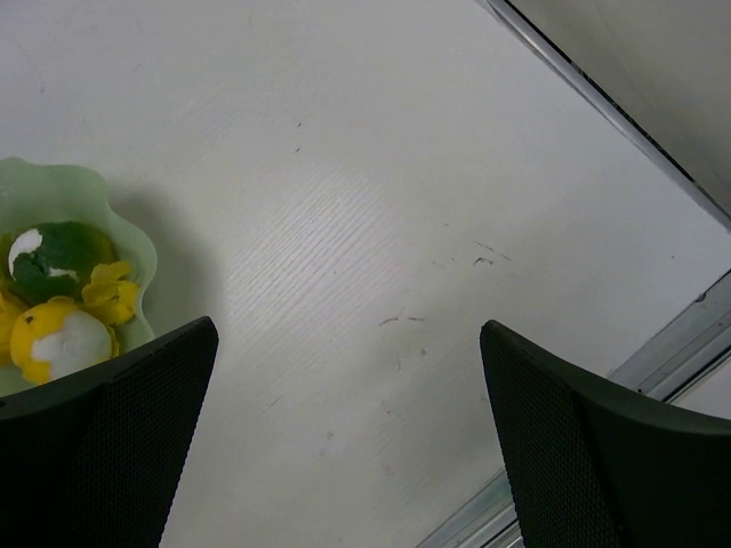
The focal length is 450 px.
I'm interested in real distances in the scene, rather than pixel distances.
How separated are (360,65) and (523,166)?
0.514 ft

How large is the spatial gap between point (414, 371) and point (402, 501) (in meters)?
0.100

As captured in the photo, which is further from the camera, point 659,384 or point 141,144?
point 141,144

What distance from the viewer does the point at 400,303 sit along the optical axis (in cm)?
35.1

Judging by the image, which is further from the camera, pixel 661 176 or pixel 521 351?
pixel 661 176

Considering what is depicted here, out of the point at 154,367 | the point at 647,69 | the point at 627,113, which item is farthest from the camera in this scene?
the point at 627,113

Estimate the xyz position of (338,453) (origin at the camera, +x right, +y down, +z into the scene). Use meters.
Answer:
(-0.021, 0.136, 0.351)

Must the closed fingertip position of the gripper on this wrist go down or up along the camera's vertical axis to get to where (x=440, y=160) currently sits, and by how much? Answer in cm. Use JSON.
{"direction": "up", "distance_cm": 11.2}

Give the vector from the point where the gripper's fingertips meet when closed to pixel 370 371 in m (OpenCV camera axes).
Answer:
(0.010, 0.055, 0.202)

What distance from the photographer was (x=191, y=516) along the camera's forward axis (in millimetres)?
364

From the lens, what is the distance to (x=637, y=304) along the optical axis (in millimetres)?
328

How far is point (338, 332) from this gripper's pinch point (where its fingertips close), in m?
0.209

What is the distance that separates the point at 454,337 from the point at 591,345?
0.101 metres

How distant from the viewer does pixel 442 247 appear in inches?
13.76

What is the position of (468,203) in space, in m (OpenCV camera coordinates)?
(0.080, -0.060, 0.349)

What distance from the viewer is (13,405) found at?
3.14 inches

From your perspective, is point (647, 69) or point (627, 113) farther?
point (627, 113)

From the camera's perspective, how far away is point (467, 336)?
0.343 metres

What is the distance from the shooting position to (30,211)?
36.8cm

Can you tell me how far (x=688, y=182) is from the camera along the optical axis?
0.328 meters

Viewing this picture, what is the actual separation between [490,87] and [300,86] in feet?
0.509

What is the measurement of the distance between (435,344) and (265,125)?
0.752 feet

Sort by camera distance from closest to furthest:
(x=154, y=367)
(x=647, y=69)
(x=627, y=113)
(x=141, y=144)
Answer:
(x=154, y=367) < (x=647, y=69) < (x=627, y=113) < (x=141, y=144)

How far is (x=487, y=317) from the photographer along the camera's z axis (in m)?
0.342

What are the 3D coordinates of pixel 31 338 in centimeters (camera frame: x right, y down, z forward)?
(-23.4, 4.0, 31.0)

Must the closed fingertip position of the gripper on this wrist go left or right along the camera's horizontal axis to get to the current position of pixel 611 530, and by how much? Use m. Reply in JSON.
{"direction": "right", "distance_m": 0.047}
